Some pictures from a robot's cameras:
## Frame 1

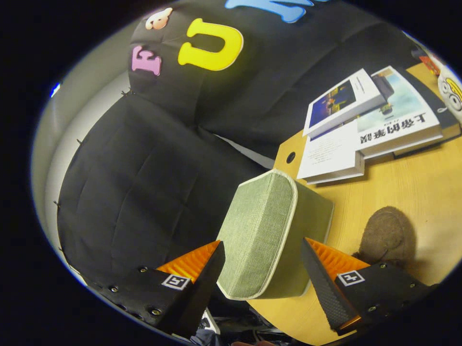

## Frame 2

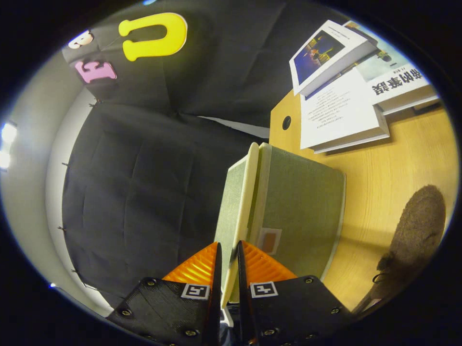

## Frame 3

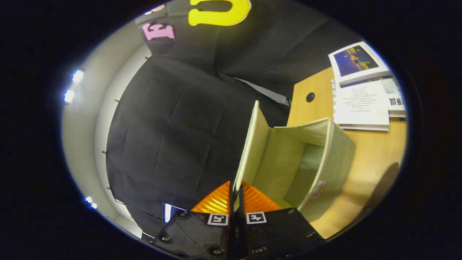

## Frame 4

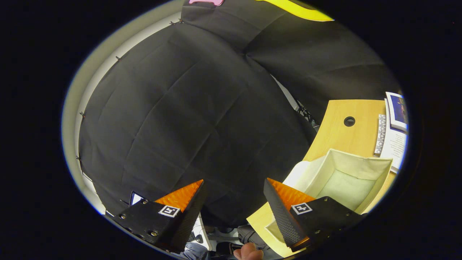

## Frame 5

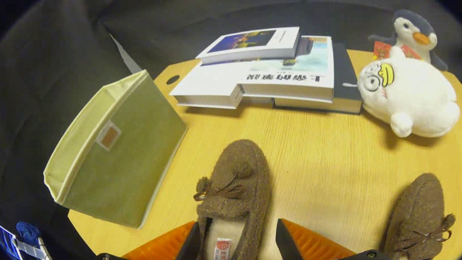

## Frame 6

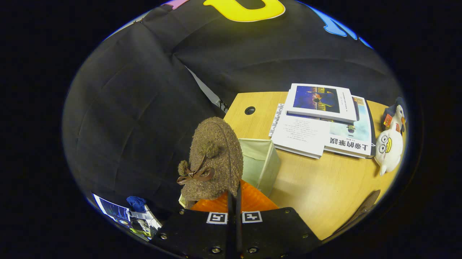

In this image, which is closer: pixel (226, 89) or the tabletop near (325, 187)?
The tabletop near (325, 187).
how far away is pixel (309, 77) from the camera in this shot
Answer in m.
0.389 m.
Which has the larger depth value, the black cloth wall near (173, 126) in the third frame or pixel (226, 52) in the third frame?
The black cloth wall near (173, 126) in the third frame.
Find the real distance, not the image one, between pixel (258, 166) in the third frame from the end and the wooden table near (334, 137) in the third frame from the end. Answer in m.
0.547 m.
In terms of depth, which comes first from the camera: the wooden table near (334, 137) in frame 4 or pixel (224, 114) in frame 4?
The wooden table near (334, 137) in frame 4.
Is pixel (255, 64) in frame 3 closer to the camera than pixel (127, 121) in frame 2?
Yes.
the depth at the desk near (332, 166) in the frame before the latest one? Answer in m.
0.228 m.
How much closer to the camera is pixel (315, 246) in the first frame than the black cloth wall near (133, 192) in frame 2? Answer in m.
0.725 m.
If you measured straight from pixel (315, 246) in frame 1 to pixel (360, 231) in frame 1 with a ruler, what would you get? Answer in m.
0.169 m.
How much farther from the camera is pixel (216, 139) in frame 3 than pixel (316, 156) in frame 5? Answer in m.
0.600 m.
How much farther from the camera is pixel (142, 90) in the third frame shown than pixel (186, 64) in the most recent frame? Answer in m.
0.099 m.
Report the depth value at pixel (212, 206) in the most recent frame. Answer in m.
0.080 m.
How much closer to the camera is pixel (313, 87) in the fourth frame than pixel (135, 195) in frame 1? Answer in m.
0.332 m.
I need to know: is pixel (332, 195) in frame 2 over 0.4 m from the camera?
No.
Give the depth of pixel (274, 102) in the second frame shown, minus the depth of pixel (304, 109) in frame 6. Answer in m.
0.333 m.
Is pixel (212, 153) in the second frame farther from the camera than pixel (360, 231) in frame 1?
Yes.
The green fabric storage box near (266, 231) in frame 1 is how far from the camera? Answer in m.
0.233 m.
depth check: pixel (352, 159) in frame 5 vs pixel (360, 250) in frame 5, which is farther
Pixel (352, 159) in frame 5.
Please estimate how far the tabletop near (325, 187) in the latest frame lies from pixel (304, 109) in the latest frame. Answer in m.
0.282 m.
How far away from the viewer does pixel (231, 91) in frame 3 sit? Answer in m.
0.859 m.
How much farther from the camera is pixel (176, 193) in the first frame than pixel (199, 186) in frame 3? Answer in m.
0.122 m.
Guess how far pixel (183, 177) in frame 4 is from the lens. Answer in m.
0.645 m.
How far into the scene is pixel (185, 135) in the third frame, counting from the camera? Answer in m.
0.814 m.
